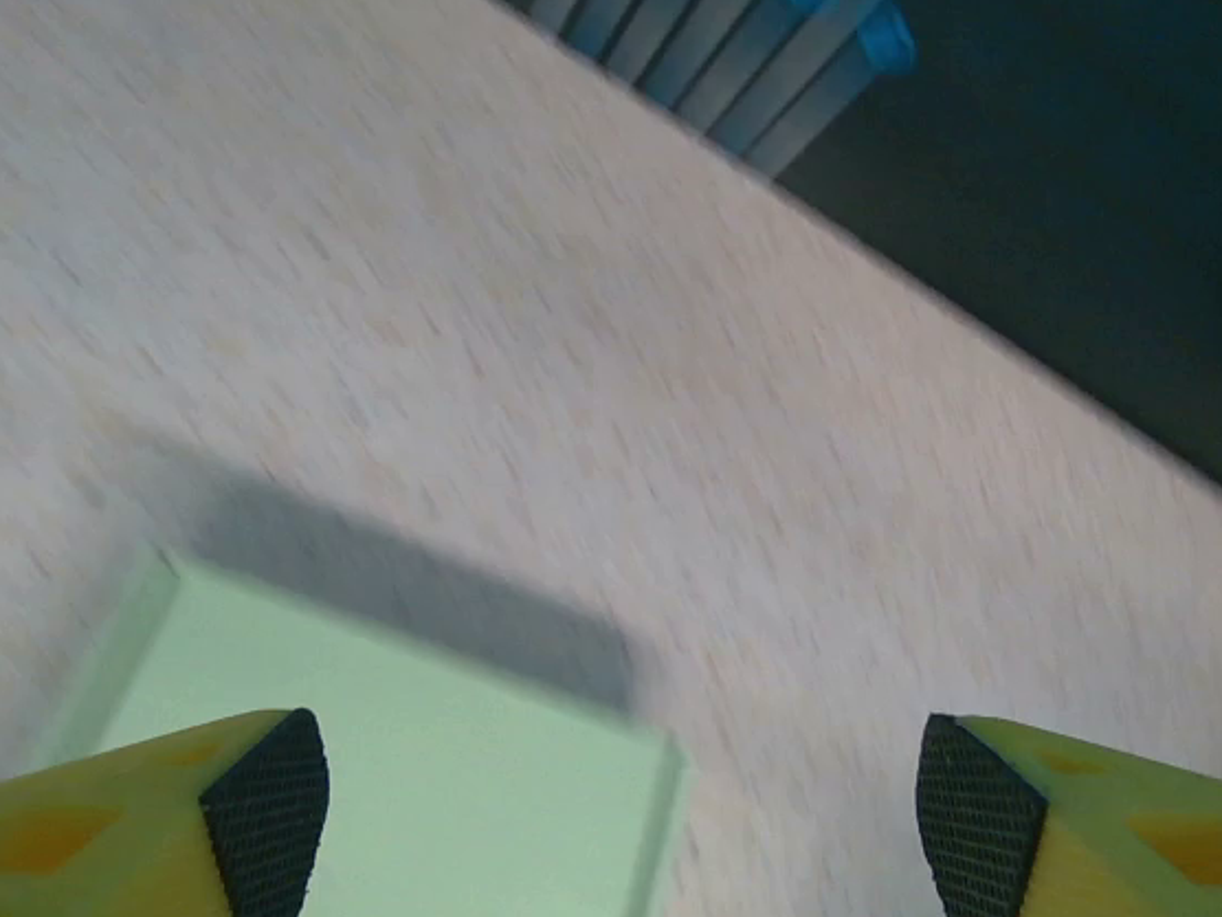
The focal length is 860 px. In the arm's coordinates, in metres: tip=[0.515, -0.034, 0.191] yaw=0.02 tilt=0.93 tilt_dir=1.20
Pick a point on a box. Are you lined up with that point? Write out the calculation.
Box: at (438, 797)
Going straight down, the gripper lands at: (373, 760)
Error right in the image ~ 0.016 m
Error up in the image ~ -0.008 m
Image right, in the arm's axes = (cos(yaw), sin(yaw)) = (cos(0.02), sin(0.02)) = (1.000, 0.020)
Image up, in the arm's axes = (-sin(yaw), cos(yaw)) = (-0.020, 1.000)
Move = error right * image right + error up * image up = 0.016 * (1.000, 0.020) + (-0.008) * (-0.020, 1.000) = (0.016, -0.008) m
Goal = tip + move = (0.515, -0.034) + (0.016, -0.008) = (0.531, -0.042) m
Distance to move = sqrt(0.016**2 + (-0.008)**2) = 0.018 m
Lined up (within 0.02 m)? 0.018 < 0.02, so yes
